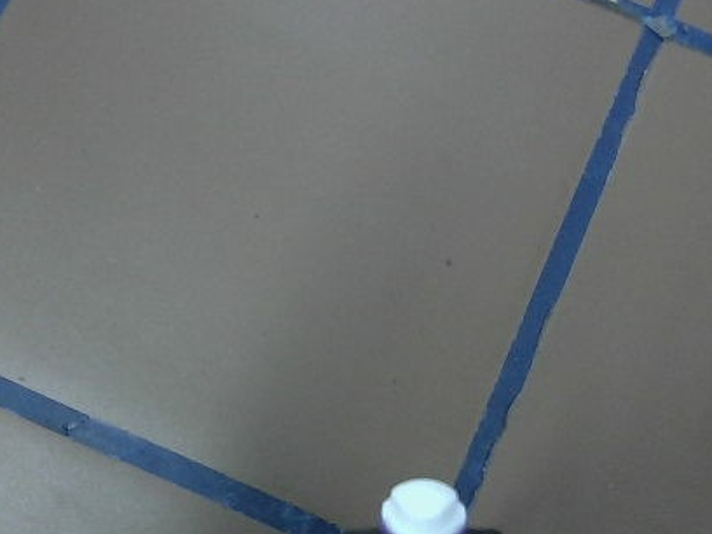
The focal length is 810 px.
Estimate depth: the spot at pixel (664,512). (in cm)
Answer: about 29.4 cm
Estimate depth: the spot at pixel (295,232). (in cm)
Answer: about 31.1 cm
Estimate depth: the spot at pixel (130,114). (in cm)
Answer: about 31.8 cm
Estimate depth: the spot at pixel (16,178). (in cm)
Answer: about 31.1 cm
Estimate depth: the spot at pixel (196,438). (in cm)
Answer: about 29.3 cm
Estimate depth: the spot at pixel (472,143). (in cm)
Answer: about 32.2 cm
